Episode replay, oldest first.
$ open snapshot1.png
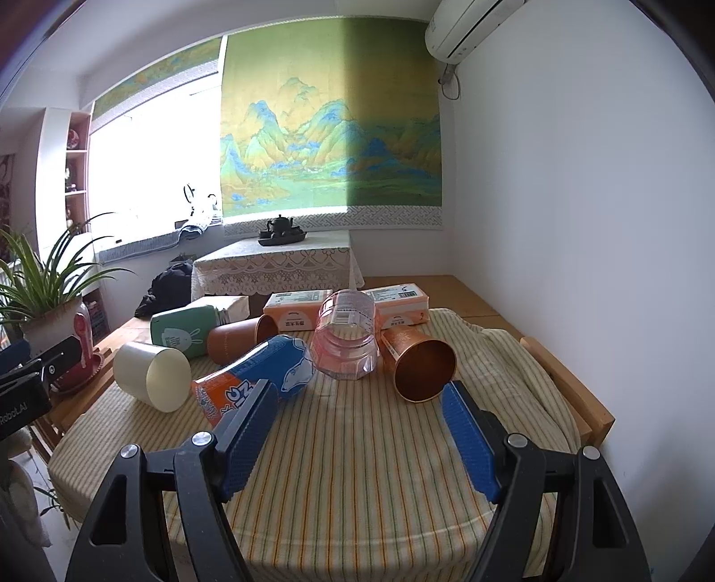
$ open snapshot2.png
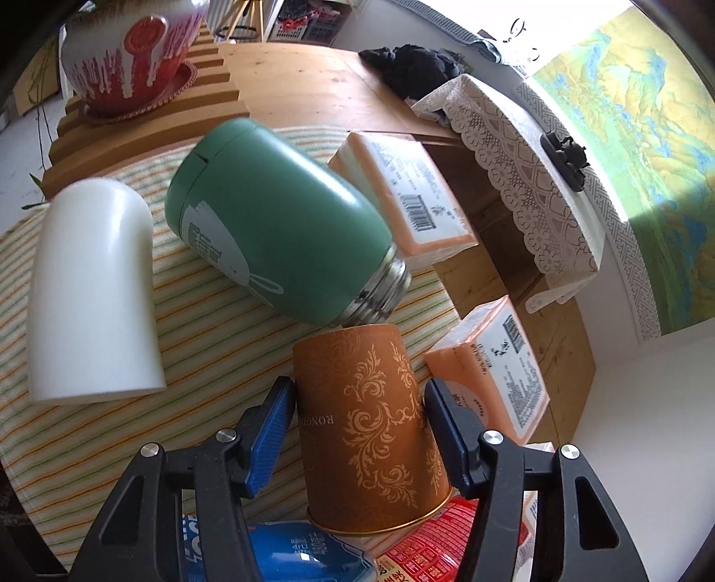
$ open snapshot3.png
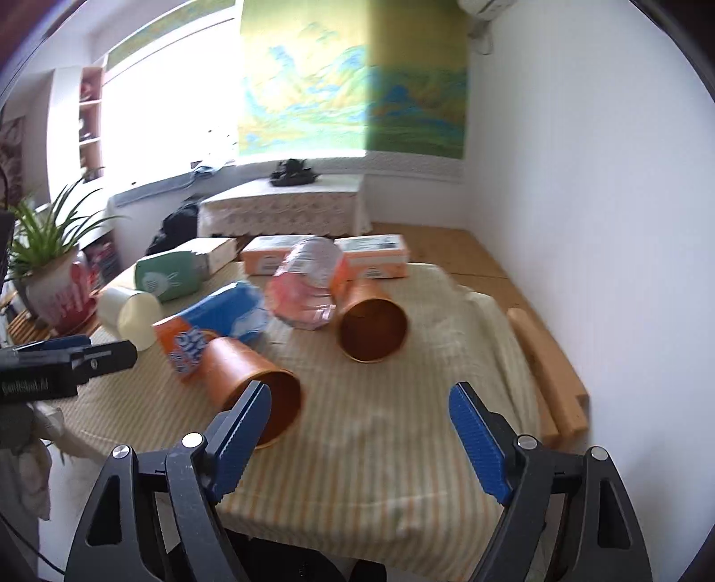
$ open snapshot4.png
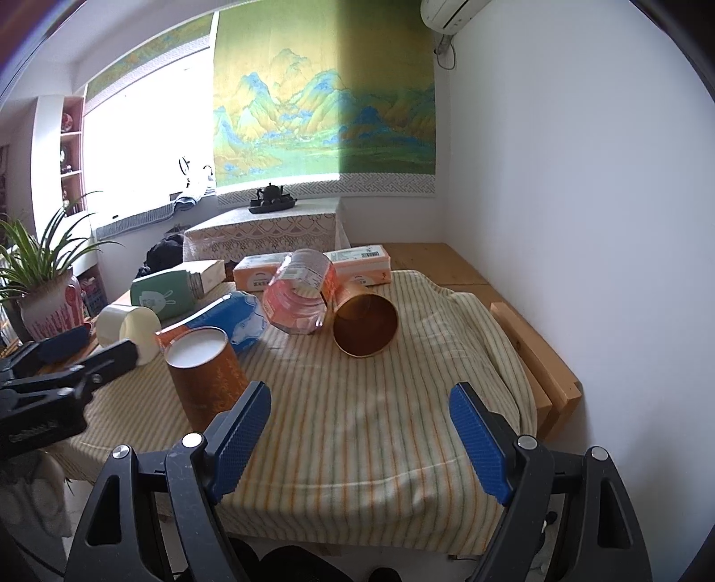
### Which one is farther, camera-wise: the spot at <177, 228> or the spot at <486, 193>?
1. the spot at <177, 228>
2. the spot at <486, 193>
1

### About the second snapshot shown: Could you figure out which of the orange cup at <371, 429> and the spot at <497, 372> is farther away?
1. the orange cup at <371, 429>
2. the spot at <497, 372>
2

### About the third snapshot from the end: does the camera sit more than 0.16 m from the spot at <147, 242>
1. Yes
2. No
2

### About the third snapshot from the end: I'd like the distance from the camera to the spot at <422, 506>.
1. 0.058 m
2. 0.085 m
2

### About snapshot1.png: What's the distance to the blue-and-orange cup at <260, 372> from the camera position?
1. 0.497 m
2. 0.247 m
2

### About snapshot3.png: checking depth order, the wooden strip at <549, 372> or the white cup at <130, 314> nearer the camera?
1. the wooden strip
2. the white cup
2

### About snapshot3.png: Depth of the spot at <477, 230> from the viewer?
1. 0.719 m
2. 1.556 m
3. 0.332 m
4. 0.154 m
2

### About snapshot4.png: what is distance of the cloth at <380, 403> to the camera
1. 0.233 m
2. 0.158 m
1

